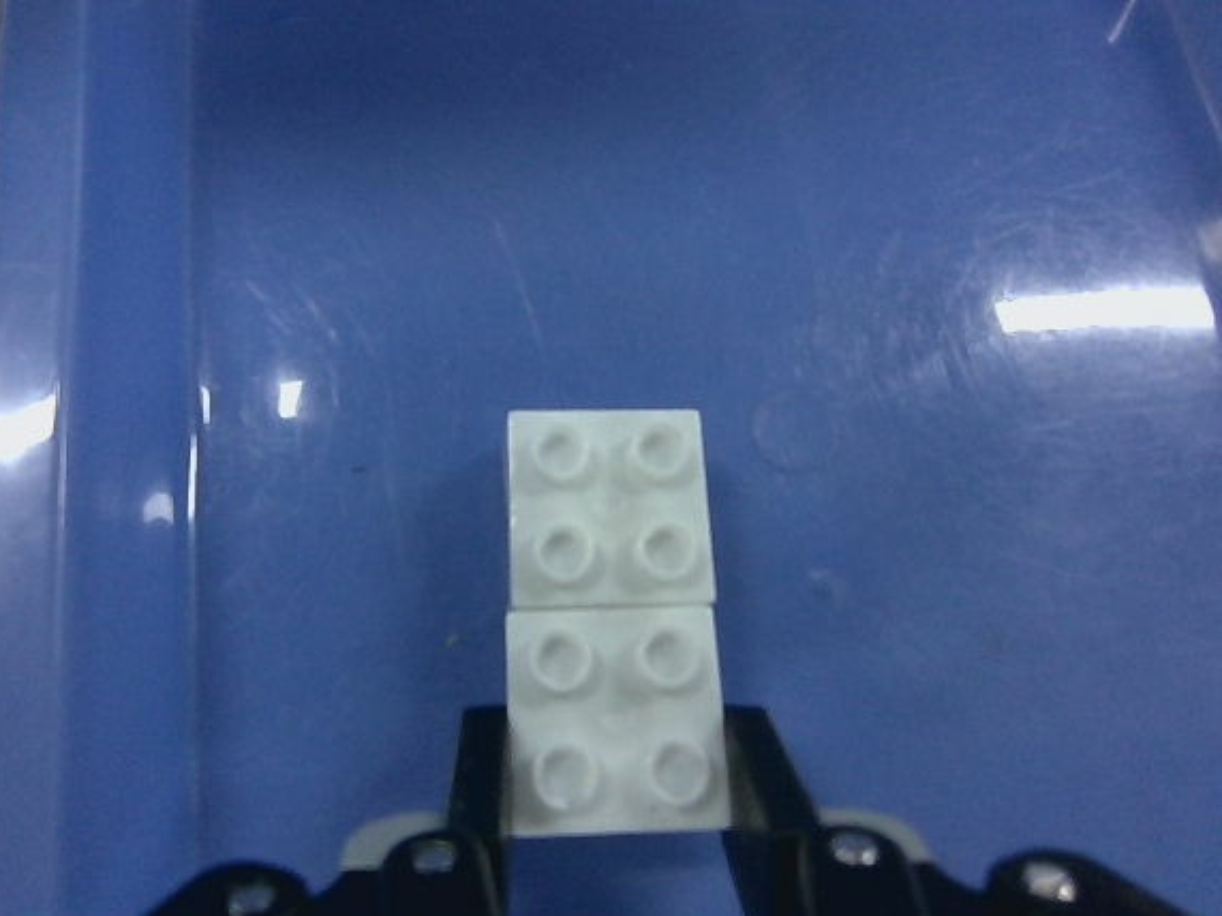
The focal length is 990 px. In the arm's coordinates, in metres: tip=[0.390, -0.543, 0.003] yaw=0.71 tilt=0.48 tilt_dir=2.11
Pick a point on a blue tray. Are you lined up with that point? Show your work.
Blue tray: at (86, 540)
Spot straight below the gripper: (617, 775)
Error right in the picture ≈ -0.081 m
Error up in the picture ≈ 0.033 m
Picture right, in the arm's axes = (cos(yaw), sin(yaw)) = (cos(0.71), sin(0.71)) = (0.758, 0.652)
Picture up, in the arm's axes = (-sin(yaw), cos(yaw)) = (-0.652, 0.758)
Move = error right × picture right + error up × picture up = -0.081 × (0.758, 0.652) + 0.033 × (-0.652, 0.758) = (-0.083, -0.028) m
New position = tip + move = (0.390, -0.543) + (-0.083, -0.028) = (0.307, -0.571) m
Length of the move = √((-0.083)² + (-0.028)²) = 0.088 m
Lined up (within 0.02 m)? 0.088 ≥ 0.02, so no
